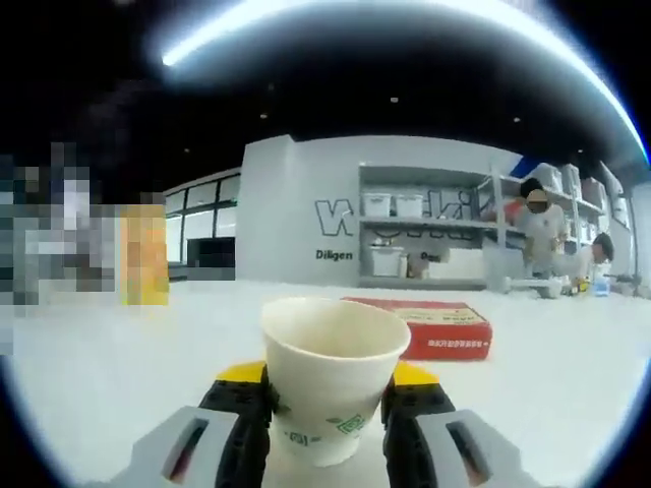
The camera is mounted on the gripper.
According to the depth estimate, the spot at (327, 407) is 0.07 m from the camera.
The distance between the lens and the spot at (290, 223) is 2.74 m.
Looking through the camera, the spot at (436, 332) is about 0.23 m away.
